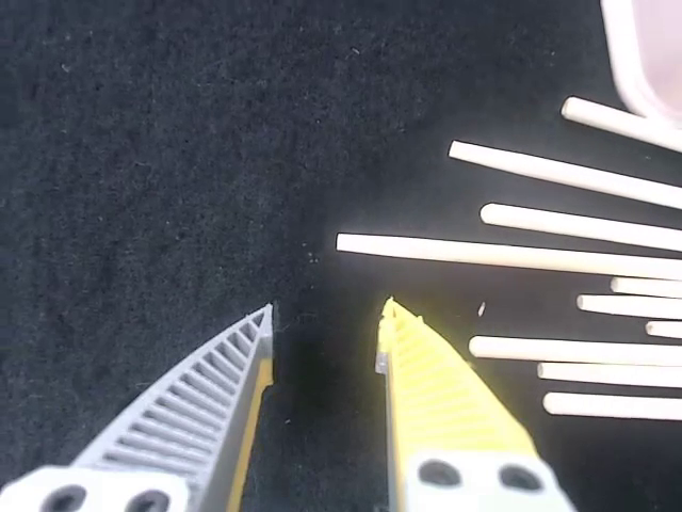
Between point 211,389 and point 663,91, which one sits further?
point 663,91

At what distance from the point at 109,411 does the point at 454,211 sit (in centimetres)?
11.0

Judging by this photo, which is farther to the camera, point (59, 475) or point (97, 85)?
point (97, 85)

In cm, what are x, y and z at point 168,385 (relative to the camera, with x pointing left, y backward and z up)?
(3.3, -10.1, -2.8)

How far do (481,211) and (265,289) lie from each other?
0.213 feet

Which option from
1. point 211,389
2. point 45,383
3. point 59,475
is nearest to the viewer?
point 59,475

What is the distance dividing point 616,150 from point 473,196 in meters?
0.043

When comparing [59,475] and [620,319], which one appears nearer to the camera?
[59,475]

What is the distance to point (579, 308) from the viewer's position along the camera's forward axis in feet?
0.448

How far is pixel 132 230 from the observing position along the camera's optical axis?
13.5 cm

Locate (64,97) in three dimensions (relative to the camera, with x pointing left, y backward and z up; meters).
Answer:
(0.074, -0.136, 0.042)

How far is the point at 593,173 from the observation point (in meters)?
0.139

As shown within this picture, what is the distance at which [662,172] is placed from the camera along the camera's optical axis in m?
0.139

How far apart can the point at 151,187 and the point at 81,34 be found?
4.8 centimetres

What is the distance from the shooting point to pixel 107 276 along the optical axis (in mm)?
134

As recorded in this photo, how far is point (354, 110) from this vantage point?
14.0cm

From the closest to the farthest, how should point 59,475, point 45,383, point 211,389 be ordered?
point 59,475 → point 211,389 → point 45,383

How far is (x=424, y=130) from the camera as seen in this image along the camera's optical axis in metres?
0.140

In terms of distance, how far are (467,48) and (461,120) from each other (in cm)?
2.1

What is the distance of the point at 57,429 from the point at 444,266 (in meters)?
0.115

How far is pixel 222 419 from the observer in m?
0.095

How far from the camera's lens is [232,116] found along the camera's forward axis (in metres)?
0.138

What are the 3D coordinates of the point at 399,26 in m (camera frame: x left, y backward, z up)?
(-0.020, -0.142, 0.065)
